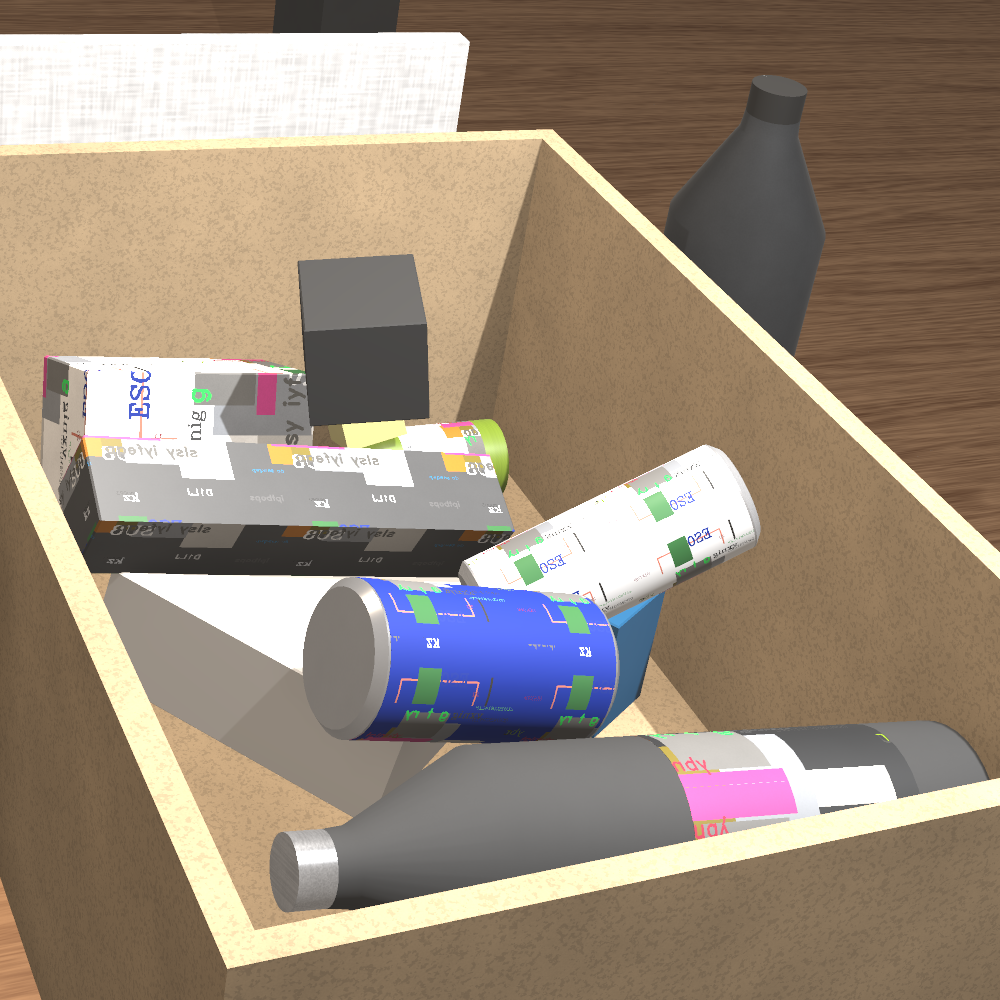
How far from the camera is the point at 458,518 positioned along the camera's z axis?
946 millimetres

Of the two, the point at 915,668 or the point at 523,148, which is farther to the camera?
the point at 523,148

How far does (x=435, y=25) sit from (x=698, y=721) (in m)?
3.586

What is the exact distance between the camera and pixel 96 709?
72.7cm

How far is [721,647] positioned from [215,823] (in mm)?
286

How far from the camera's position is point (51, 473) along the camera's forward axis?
1045 millimetres

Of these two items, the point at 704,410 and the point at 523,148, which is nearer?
the point at 704,410

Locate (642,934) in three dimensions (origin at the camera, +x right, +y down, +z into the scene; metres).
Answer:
(0.049, 0.148, 0.687)

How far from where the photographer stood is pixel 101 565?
0.883m

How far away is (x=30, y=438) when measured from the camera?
3.845 ft

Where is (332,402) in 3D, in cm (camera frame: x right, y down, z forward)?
(-8.3, -4.9, 100.5)

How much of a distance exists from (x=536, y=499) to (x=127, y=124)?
45.3 centimetres

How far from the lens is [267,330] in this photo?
3.934 feet

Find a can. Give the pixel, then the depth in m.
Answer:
(631, 536), 0.910 m

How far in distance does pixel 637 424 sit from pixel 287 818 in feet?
1.006

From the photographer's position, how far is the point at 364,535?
923 mm

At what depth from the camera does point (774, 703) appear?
40.87 inches

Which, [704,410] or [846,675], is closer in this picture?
[846,675]
